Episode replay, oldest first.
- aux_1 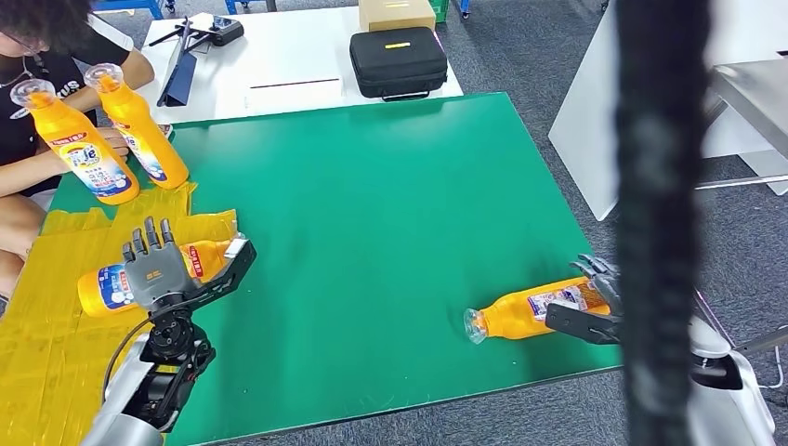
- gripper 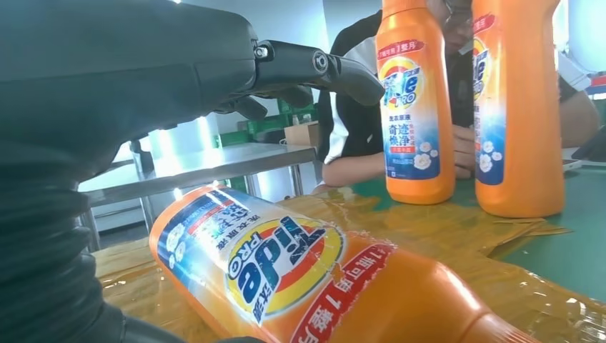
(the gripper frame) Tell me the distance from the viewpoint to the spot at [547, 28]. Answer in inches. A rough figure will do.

11

